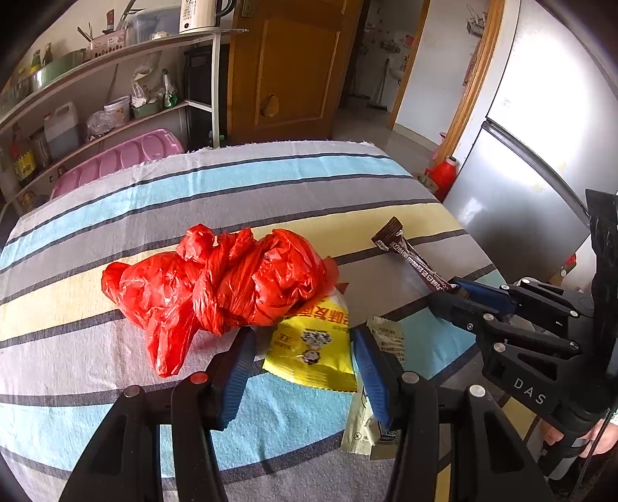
1. Tell me how far it is between the spot at (226, 242) and the spot at (474, 165). Give it in inches.
29.7
2. Next, the distance between the spot at (327, 363) and the spot at (408, 271). Give it in inches.
4.2
3. Give the 3D distance separating the spot at (206, 394) and the spot at (324, 135). Give it in inches.
64.8
4. Which of the spot at (324, 135) and the spot at (408, 271) is the camera farther from?
spot at (324, 135)
5. depth of the spot at (327, 363)
Give it in inches.
4.0
6. Need to know the nearer one: the spot at (206, 394) or the spot at (226, 242).
spot at (206, 394)
